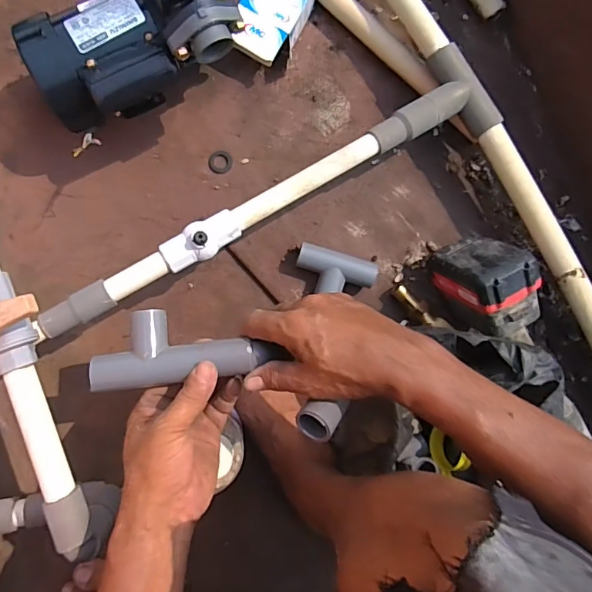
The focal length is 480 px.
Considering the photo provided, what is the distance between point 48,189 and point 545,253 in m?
0.642

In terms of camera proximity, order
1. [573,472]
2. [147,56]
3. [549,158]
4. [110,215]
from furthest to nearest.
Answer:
1. [549,158]
2. [110,215]
3. [147,56]
4. [573,472]

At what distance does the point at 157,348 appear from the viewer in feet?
1.408

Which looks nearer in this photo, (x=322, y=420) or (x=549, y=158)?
(x=322, y=420)

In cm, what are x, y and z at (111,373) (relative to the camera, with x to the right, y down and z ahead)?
(-16.5, 6.7, 41.8)

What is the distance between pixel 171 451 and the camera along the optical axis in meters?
0.388

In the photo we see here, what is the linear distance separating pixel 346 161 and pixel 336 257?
12.1 cm

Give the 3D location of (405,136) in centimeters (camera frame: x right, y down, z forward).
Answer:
(13.1, -19.5, 57.1)

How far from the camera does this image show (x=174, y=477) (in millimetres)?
385

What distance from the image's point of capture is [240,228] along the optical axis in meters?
0.525

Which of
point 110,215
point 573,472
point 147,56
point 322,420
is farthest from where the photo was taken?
point 110,215

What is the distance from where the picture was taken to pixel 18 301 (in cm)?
37.0

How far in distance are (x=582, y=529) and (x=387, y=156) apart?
1.538 ft

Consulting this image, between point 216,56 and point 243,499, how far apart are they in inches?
20.36

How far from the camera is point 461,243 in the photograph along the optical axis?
2.025 feet

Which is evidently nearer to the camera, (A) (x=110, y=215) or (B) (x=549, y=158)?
(A) (x=110, y=215)

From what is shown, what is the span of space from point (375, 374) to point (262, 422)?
9.52 inches

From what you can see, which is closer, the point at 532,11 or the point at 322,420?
the point at 322,420

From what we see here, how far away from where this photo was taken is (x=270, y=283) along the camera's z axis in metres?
0.630

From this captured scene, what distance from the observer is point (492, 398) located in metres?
0.368

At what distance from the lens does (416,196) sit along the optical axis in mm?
654

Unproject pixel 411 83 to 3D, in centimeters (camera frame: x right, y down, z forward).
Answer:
(15.3, -28.7, 62.6)

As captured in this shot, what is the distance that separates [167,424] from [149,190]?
0.341 meters
